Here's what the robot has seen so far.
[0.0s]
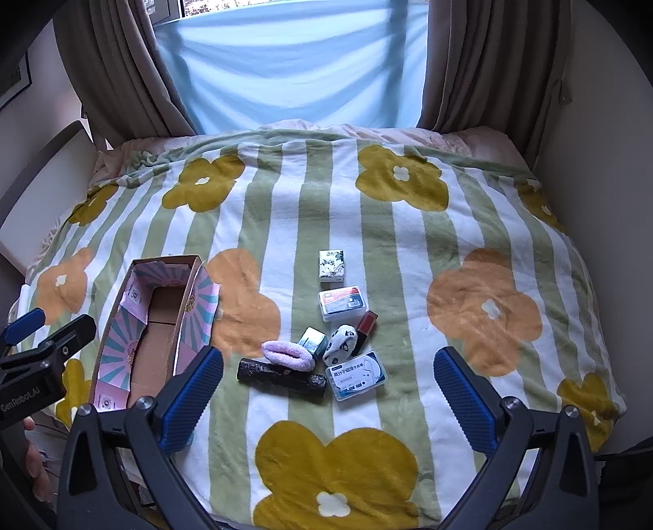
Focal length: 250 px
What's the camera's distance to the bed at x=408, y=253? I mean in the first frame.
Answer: about 50.3 cm
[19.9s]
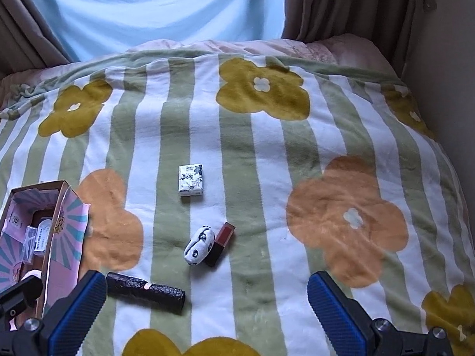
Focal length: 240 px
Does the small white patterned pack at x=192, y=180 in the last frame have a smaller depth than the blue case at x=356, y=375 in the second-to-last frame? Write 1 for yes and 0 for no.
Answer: 0
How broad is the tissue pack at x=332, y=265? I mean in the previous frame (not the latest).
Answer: about 4.9 cm
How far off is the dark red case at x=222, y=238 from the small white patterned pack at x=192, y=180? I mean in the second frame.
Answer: about 13.1 cm
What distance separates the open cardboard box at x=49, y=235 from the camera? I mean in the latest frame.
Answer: about 34.3 cm
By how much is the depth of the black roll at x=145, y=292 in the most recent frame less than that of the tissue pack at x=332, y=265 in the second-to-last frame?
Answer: 10.3 cm
